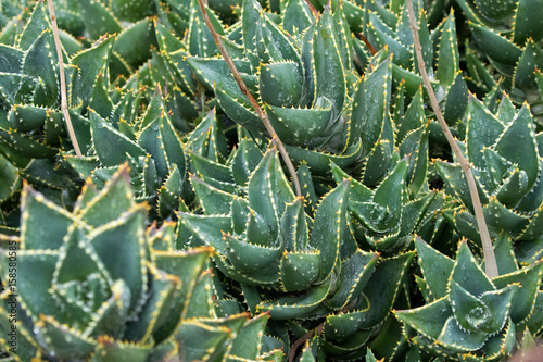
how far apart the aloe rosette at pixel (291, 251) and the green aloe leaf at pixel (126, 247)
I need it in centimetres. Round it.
29 centimetres.
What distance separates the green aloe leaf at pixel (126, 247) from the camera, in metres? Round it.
0.72 metres.
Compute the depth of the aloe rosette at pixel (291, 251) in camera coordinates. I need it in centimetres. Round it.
98 centimetres.
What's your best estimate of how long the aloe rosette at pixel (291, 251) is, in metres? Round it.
0.26 metres.
